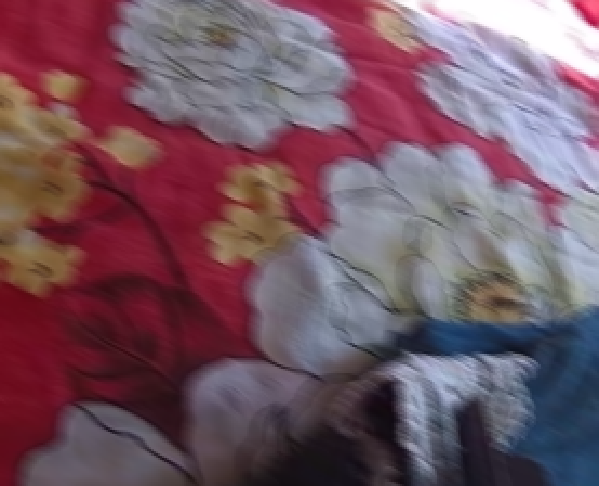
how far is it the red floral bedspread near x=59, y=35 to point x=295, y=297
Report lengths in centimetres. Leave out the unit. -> 14.8
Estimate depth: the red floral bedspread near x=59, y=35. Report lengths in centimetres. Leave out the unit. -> 20.0
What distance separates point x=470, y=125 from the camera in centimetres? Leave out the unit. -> 26.5
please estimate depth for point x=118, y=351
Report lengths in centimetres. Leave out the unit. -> 14.9
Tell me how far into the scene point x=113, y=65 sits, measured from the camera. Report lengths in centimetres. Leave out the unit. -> 20.5
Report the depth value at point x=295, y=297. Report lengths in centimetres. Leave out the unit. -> 17.5
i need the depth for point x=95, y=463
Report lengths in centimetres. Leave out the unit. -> 12.8
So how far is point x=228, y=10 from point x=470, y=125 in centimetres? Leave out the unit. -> 13.5
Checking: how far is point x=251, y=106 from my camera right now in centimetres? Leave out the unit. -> 21.5
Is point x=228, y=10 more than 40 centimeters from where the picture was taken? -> No
